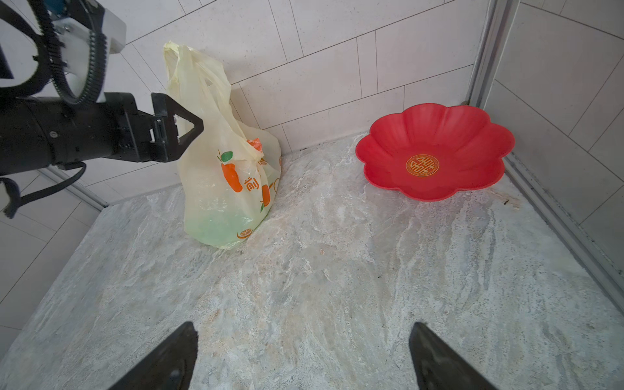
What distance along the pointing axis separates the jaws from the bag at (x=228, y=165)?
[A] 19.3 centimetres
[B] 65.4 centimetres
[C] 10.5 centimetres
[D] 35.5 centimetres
D
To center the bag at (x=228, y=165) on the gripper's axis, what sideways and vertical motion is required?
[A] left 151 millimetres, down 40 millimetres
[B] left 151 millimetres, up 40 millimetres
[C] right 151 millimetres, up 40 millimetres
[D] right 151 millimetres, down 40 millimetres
A
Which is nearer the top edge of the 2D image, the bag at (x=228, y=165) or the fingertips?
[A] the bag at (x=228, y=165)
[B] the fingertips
A
